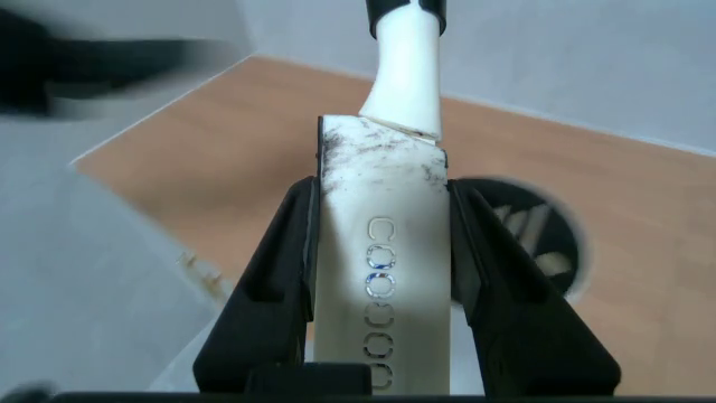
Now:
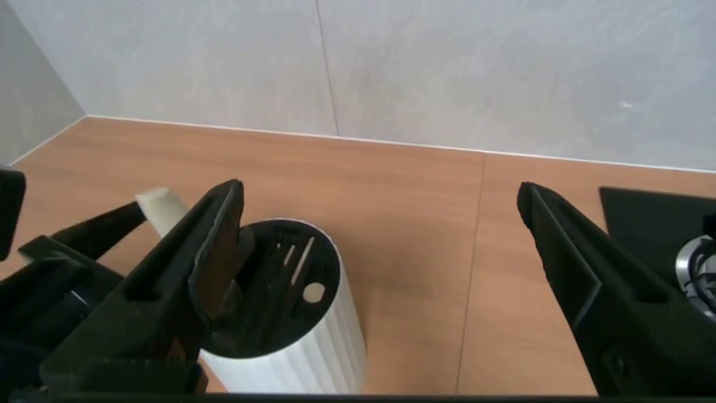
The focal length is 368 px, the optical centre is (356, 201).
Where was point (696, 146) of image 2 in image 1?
out of view
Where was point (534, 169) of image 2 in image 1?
out of view
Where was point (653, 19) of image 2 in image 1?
out of view
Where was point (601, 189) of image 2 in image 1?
out of view
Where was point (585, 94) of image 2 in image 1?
out of view
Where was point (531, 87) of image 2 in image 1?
out of view
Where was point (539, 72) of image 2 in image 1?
out of view
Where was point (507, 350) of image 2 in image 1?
out of view
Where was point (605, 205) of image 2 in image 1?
out of view
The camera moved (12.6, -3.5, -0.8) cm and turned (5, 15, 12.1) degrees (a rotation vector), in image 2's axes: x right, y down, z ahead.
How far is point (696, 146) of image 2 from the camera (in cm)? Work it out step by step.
Same point in image 1: out of view, so can't triangulate
Estimated depth ~ 62.9 cm
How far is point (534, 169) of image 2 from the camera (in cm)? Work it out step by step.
Same point in image 1: out of view, so can't triangulate
Estimated depth ~ 71.5 cm
